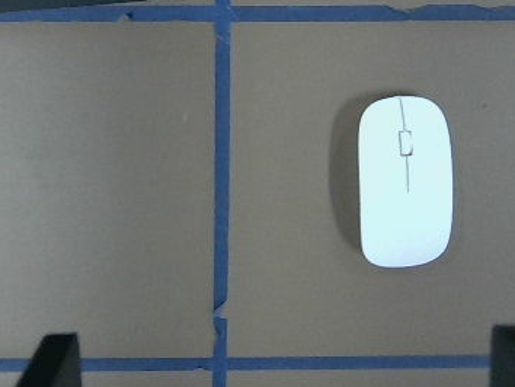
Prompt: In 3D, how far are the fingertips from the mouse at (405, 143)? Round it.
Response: Distance is 27 cm.

